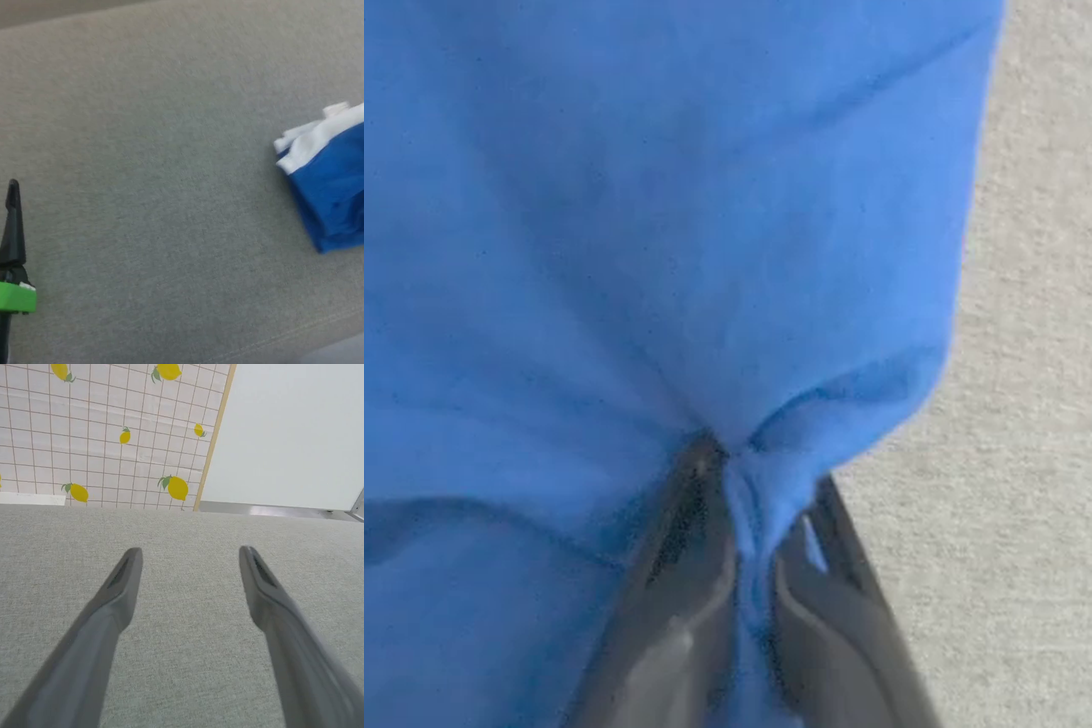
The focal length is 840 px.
Looking at this photo, what's the depth of pixel (1079, 82)?
Approximately 21.5 centimeters.

Give me the direct distance from pixel (1057, 374) to pixel (1079, 528).
Approximately 4.2 centimeters.

Distance of pixel (1040, 442) from the lens?
Approximately 21.5 centimeters.

